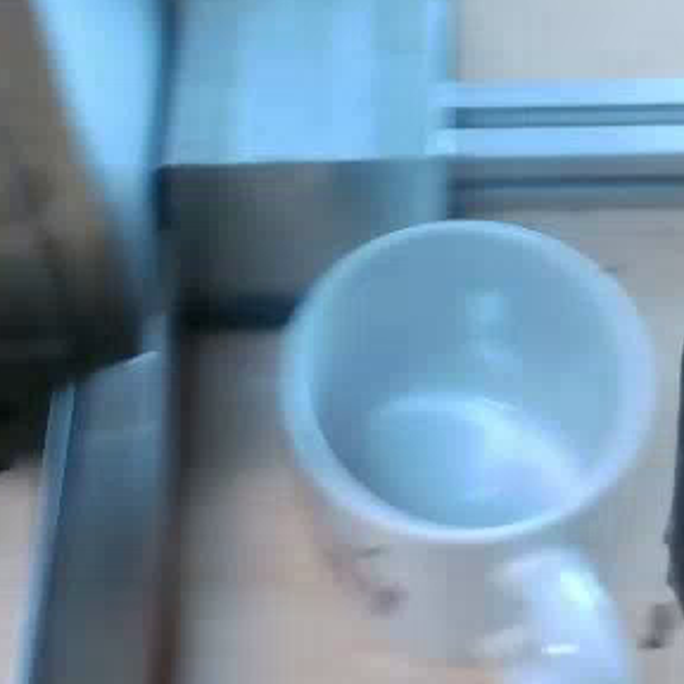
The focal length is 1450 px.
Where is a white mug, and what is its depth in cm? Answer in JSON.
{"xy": [466, 369], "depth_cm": 39.1}
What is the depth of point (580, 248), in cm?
45.8
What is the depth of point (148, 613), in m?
0.368
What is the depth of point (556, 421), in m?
0.377
